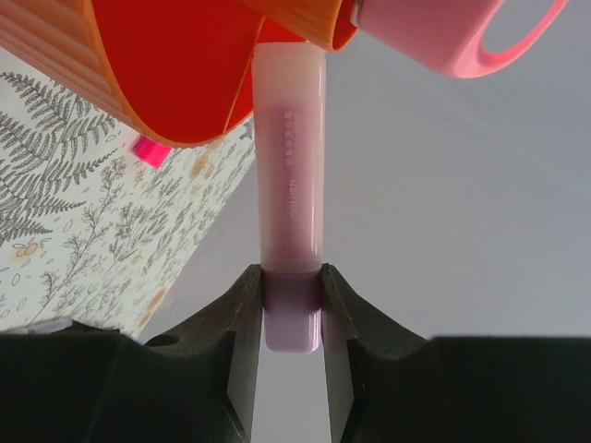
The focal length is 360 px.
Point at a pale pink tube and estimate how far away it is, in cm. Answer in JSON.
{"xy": [288, 69], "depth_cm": 11.0}
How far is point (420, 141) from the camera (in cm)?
58.3
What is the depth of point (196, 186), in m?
0.415
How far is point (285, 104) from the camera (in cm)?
11.3
